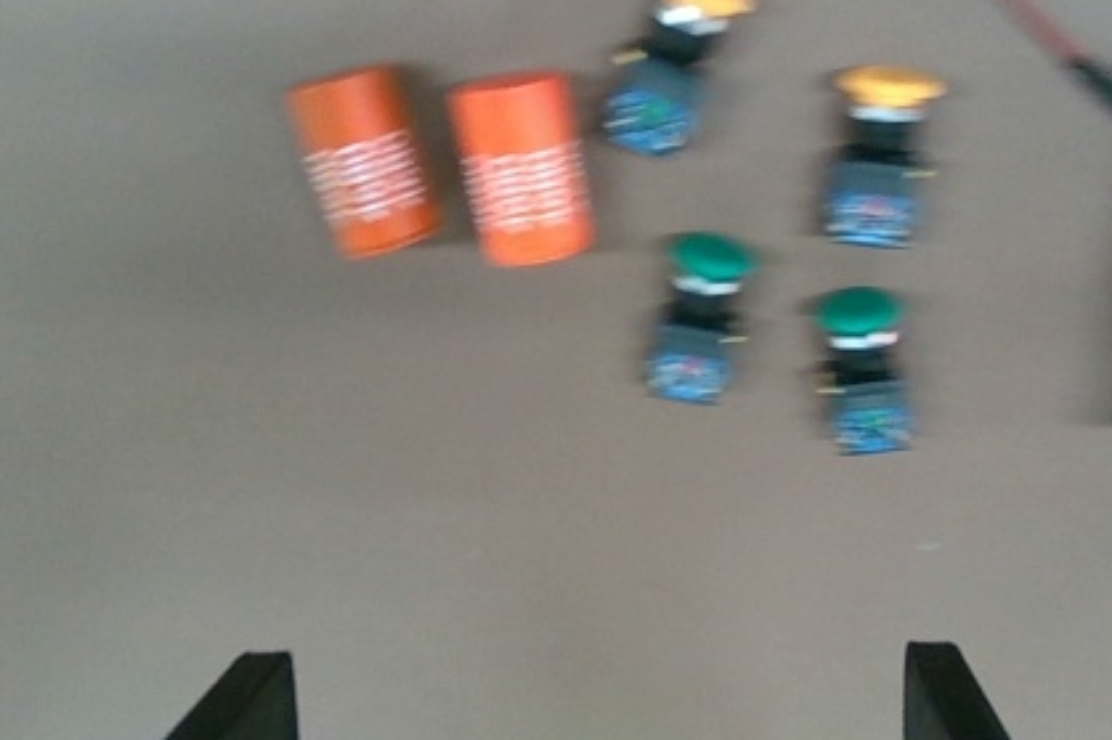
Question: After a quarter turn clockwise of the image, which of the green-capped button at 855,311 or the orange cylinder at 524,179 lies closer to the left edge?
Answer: The green-capped button

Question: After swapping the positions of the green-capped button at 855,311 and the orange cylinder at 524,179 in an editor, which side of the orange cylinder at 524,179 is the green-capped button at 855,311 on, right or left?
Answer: Left

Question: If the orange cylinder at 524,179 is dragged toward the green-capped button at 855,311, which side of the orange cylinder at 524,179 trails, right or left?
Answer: Left

